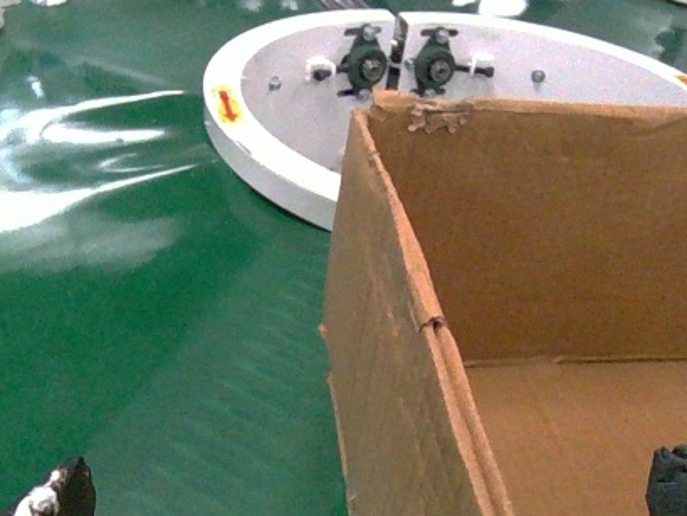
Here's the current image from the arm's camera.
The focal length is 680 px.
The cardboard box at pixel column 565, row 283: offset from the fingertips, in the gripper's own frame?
15.1 centimetres right, 13.0 centimetres down, 31.7 centimetres forward
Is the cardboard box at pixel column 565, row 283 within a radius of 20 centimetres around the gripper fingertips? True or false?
false
